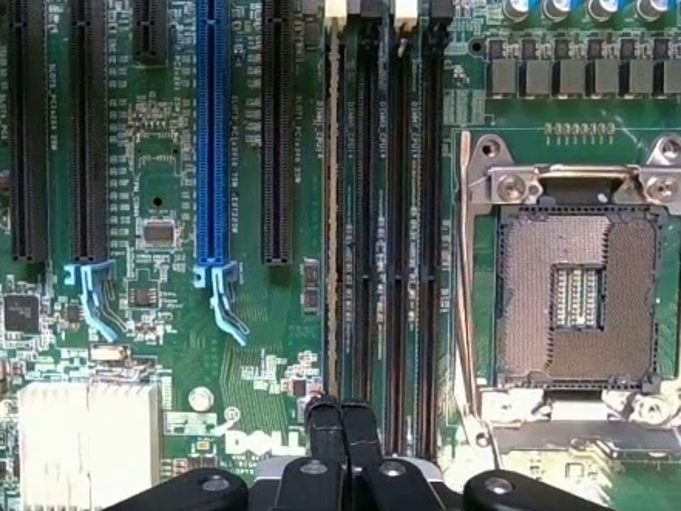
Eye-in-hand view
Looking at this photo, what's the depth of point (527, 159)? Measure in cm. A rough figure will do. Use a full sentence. Seen from the camera, point (527, 159) lies at a depth of 20 centimetres.
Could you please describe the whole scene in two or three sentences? The photo looks down on a green Dell circuit board with long black slots, one blue slot, a pale finned heatsink at the lower left and a processor socket in a metal frame on the right. A memory stick appears to stand upright in one of the slots near the middle. Black gripper fingers reach in from the bottom edge, close to the lower end of the memory slots.
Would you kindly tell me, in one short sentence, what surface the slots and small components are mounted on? They are mounted on a green printed circuit board.
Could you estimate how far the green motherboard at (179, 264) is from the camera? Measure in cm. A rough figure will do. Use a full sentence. The camera's distance to the green motherboard at (179, 264) comes out to 20 centimetres.
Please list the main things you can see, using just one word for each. Motherboard, slots, latches, heatsink, socket, capacitors, gripper
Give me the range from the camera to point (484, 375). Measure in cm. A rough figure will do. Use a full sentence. The z-distance from the camera to point (484, 375) is 20 centimetres.
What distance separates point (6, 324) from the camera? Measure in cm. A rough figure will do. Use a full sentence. Point (6, 324) is at a depth of 20 centimetres.
